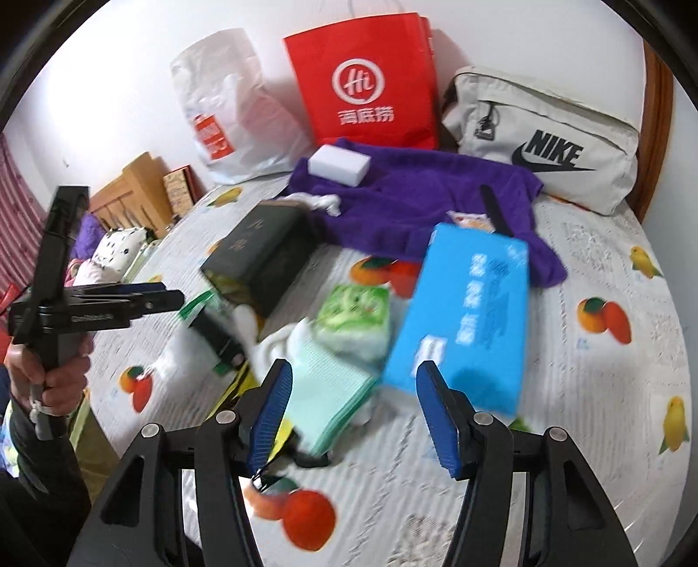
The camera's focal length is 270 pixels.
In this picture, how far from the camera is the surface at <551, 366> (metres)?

Approx. 0.181 m

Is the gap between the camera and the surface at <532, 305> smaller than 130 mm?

No

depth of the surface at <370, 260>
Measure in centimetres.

Approx. 29.5 cm

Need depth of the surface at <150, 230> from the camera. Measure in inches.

Approx. 37.7 in

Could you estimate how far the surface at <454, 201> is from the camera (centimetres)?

Approx. 32.1 cm

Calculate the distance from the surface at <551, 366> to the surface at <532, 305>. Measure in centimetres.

Approx. 6.5 cm

